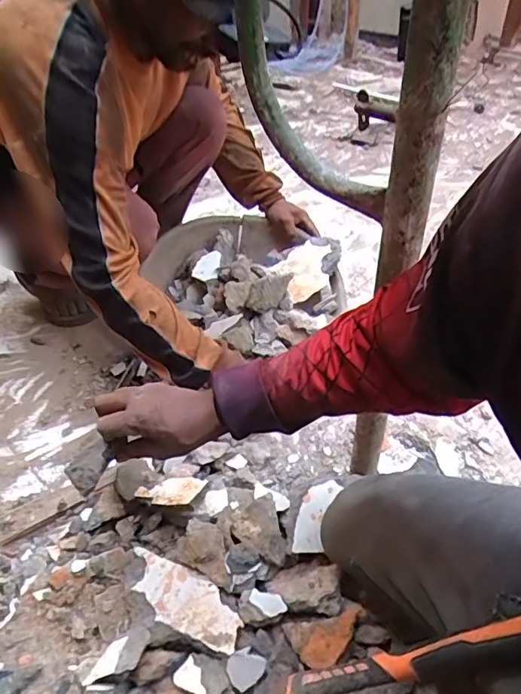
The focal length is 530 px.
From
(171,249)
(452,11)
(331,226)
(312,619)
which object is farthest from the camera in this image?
(331,226)

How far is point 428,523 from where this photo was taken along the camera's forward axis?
1.827 ft

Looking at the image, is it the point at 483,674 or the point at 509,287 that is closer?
the point at 509,287

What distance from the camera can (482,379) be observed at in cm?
30.8

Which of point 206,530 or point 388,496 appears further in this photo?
point 206,530

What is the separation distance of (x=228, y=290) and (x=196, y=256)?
0.693 ft

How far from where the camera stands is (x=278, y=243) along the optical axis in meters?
1.136

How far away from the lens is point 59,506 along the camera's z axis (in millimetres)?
779

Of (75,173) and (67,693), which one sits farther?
(75,173)

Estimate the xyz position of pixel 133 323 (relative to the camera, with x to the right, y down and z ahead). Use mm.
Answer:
(-187, -35, 781)

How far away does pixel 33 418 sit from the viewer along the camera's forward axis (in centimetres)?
94.3

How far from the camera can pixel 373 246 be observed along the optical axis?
127.0 centimetres

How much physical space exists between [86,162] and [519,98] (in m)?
1.839

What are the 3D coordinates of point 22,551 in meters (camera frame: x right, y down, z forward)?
(-0.337, 0.290, 0.754)

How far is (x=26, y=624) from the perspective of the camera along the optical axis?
2.109 ft

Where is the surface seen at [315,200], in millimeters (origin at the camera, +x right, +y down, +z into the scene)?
(150, -403, 1459)

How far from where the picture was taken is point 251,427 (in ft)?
1.835

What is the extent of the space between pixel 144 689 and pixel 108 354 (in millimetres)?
605

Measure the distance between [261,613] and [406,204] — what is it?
497 millimetres

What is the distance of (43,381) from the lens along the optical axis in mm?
1000

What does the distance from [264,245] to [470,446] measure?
57.5 cm

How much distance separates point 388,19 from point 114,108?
2019 mm

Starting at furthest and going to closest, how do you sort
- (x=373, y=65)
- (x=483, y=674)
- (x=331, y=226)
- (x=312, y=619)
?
1. (x=373, y=65)
2. (x=331, y=226)
3. (x=312, y=619)
4. (x=483, y=674)
